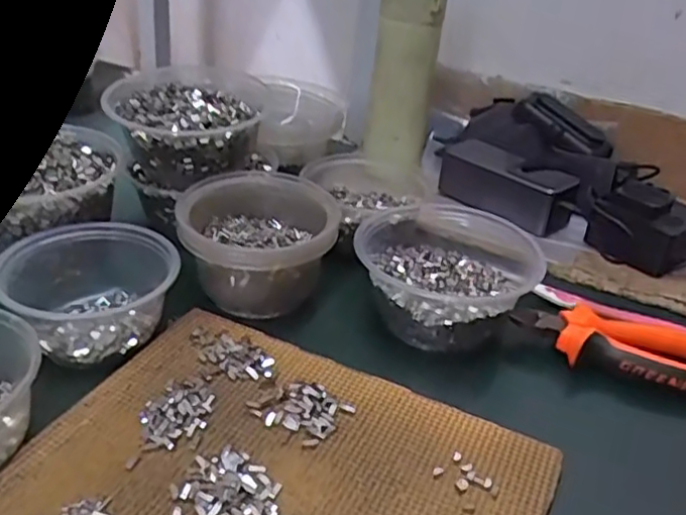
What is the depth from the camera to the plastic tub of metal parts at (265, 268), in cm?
50.7
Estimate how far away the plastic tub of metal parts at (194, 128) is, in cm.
55.9
